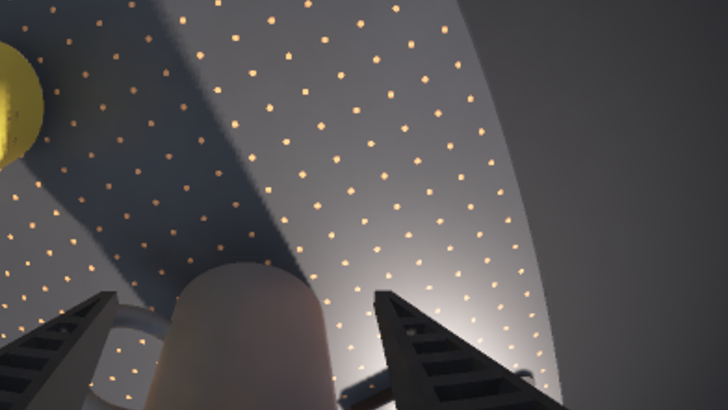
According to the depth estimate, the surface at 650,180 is 99.6 cm from the camera.
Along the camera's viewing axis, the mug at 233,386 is 13.7 cm out.
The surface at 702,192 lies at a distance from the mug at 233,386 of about 127.0 cm.
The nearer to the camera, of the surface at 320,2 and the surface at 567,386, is the surface at 320,2.
